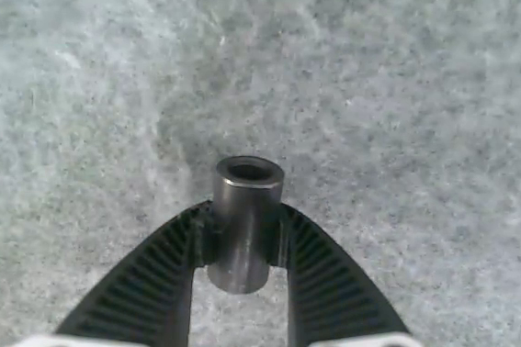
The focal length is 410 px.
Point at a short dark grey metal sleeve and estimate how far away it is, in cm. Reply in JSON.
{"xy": [246, 181], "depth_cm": 10.8}
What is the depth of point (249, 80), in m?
0.128
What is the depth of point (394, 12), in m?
0.120
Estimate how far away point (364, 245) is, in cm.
14.0
